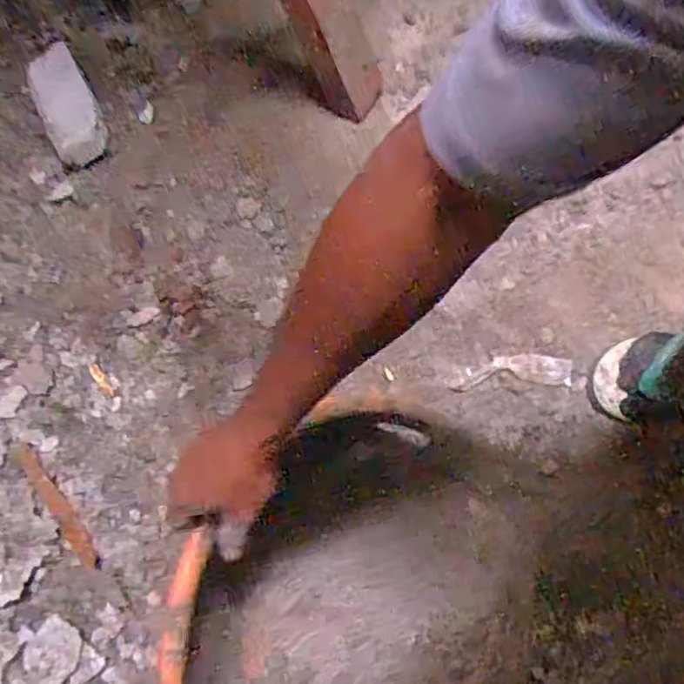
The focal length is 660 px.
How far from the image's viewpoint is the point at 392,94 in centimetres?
99.8

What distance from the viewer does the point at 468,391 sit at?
2.748ft

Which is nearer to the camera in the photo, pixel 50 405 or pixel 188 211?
pixel 50 405

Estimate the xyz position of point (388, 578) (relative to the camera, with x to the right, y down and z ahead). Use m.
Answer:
(0.052, 0.266, 0.741)

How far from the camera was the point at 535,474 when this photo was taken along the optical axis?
0.804 m

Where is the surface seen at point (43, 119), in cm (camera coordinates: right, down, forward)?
(-43.9, -32.8, 96.9)

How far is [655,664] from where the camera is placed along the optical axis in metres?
0.715

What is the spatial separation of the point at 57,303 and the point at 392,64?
0.615 m

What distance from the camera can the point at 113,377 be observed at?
2.798 ft

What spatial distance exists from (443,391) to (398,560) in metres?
0.216

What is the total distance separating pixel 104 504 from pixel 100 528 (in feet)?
0.095

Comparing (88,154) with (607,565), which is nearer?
(607,565)

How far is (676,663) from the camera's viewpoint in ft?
2.349

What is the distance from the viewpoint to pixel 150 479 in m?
0.791

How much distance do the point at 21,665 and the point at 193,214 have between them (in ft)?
1.951

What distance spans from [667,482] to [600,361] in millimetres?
164

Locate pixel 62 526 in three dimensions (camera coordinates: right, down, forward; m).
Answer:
(-0.327, 0.216, 0.768)

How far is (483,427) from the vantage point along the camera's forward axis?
0.821m

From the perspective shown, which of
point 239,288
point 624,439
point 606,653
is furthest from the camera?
point 239,288

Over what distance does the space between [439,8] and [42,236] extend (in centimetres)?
70.2

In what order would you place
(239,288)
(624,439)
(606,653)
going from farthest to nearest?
(239,288) > (624,439) > (606,653)

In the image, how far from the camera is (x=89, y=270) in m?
0.909
